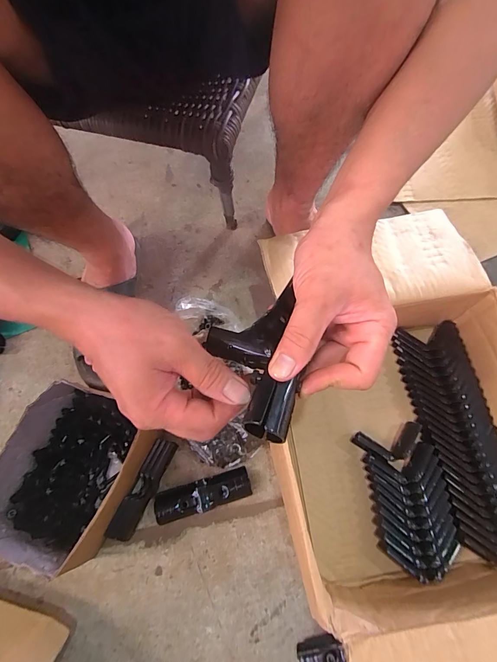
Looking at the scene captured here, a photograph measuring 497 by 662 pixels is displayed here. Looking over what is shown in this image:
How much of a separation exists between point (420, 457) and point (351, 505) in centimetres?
11.2

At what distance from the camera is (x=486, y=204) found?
0.600m

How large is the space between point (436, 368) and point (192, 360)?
0.388m

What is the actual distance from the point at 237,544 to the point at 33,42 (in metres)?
0.565

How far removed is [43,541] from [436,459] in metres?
0.515

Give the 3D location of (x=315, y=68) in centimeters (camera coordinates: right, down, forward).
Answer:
(5.2, -20.3, 26.3)

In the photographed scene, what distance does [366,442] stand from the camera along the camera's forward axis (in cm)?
45.6

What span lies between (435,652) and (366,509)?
163 mm

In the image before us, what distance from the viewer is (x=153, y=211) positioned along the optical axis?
0.645 metres

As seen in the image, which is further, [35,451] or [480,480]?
[35,451]

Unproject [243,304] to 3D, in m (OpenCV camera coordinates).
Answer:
(-0.008, -0.044, 0.567)

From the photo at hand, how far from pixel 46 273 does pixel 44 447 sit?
352mm

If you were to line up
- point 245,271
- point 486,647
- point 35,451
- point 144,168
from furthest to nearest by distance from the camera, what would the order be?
point 144,168
point 245,271
point 35,451
point 486,647

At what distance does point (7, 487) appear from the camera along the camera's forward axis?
1.461 ft

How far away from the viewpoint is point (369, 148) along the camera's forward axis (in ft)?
0.849

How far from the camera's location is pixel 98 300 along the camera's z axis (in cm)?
22.9

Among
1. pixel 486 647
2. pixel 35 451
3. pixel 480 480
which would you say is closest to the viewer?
pixel 486 647

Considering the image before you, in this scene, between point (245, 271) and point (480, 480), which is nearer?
point (480, 480)

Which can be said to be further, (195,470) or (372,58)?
(195,470)

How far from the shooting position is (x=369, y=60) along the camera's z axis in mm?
250

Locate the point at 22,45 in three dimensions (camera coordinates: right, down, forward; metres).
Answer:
(-0.172, -0.217, 0.258)

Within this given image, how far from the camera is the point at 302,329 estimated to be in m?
0.229

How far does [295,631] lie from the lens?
42.0 centimetres
